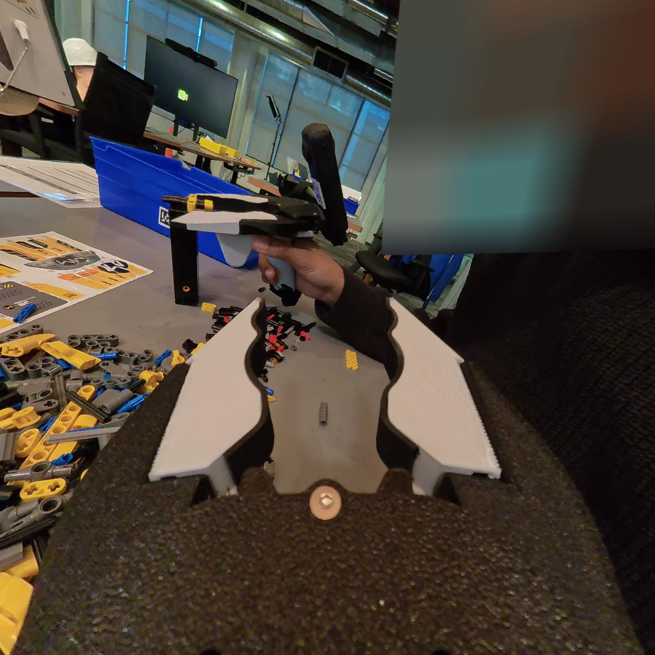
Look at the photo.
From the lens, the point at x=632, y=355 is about 14.5 centimeters away.
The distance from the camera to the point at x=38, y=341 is 19.3 centimeters.
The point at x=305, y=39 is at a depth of 469.7 centimeters.
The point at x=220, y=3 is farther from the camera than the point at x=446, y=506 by 452.9 centimeters.
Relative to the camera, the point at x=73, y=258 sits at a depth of 31.5 centimeters.
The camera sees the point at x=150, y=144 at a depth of 231.3 centimeters.
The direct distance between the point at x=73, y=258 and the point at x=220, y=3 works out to 697.5 centimeters.
